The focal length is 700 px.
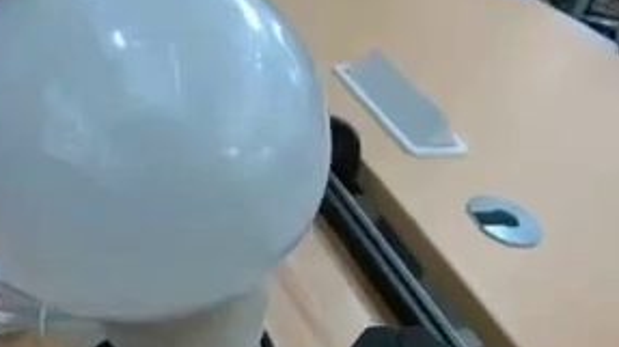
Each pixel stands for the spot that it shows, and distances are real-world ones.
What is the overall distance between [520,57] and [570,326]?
23.19 inches

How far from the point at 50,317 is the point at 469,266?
1.046 feet

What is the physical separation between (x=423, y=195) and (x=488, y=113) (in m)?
0.241

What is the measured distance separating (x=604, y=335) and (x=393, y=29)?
550mm

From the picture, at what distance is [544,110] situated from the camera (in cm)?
89.7

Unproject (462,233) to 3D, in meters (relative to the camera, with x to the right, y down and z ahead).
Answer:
(0.132, 0.052, 0.605)

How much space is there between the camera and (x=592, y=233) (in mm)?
670

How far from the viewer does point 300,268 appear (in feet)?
1.714

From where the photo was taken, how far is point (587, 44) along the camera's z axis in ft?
3.953

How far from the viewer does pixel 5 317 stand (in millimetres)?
403

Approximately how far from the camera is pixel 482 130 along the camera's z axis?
79.0 cm

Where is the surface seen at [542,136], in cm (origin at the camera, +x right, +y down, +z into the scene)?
(27.4, -4.2, 82.9)

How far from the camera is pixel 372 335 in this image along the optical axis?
10.1 centimetres

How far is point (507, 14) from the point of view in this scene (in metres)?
1.210

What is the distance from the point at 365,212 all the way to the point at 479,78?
38.7 cm

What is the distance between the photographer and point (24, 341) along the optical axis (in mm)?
399

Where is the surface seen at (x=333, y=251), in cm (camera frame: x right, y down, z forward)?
(1.9, 6.1, 55.0)
